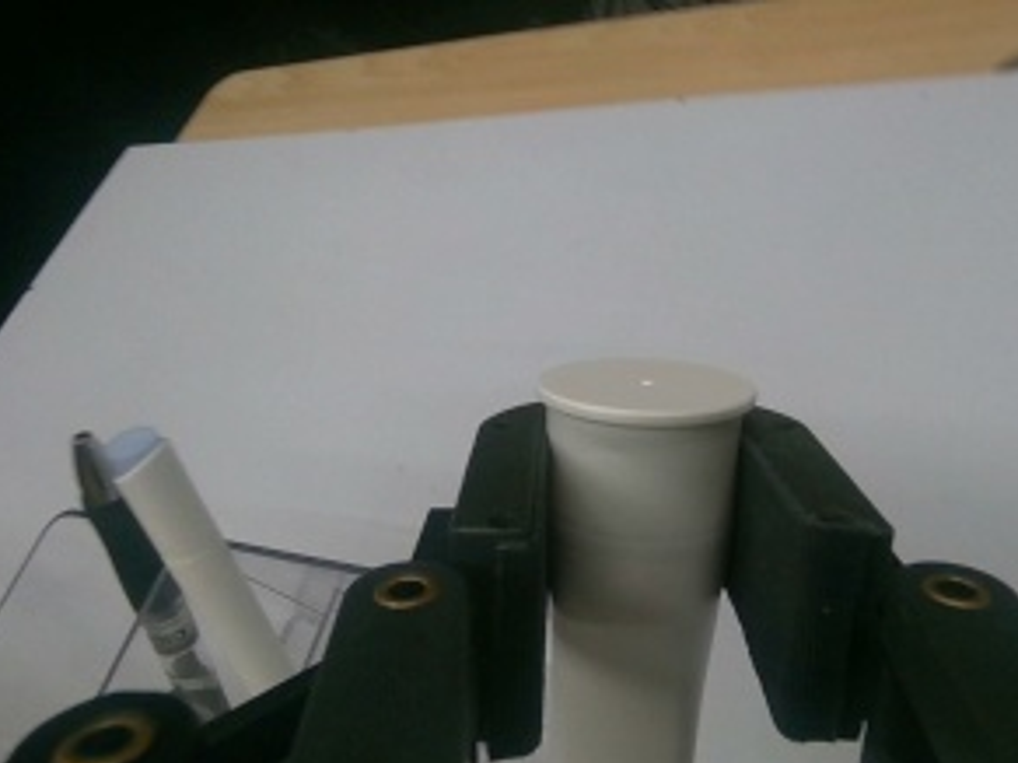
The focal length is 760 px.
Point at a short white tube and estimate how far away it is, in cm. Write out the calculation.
Position in the image: (152, 481)
Opposite edges: (174, 573), (225, 544)
Span in pixels = sqrt((225 - 174)^2 + (573 - 544)^2) = 59 px
Physical span: about 1.3 cm
Depth = focal length * physical span / span in pixels = 760 * 1.3 / 59 = 16.7 cm
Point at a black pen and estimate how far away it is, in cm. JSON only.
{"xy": [152, 589], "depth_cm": 18.7}
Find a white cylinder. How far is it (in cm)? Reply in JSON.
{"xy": [641, 411], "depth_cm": 8.3}
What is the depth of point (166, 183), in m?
0.493
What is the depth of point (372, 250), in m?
0.383
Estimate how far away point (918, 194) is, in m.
0.288
